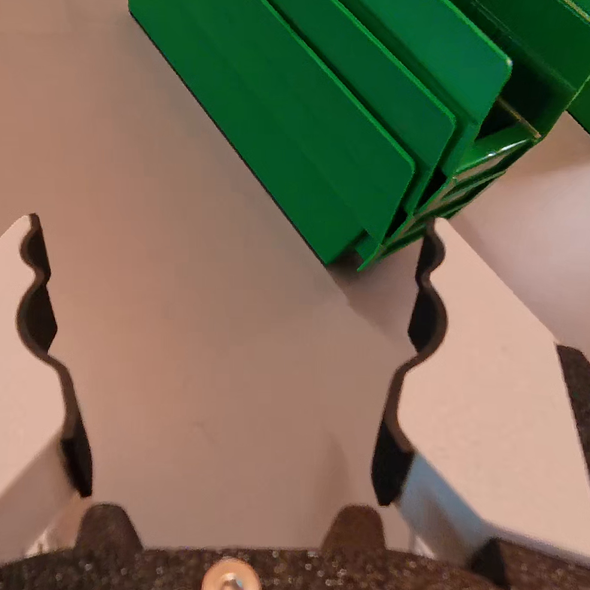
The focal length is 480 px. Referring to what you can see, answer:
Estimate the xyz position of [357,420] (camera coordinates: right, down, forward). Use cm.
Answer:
(3.1, 6.5, 26.9)

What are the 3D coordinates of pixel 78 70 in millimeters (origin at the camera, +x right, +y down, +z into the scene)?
(-148, -155, 305)

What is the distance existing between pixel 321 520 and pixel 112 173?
8.65 inches

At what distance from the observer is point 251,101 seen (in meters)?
0.289

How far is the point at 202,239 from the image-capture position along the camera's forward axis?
282mm

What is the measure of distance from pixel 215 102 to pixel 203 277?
5.17 inches

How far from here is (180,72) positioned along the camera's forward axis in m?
0.335

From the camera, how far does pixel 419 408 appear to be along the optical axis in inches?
3.12

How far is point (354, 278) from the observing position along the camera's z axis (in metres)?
0.317

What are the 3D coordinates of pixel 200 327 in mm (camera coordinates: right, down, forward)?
(-51, 16, 255)

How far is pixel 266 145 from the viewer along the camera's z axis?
296mm

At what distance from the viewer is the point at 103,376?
22.1cm

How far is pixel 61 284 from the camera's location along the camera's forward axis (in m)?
0.233

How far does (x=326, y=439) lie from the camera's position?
0.255m
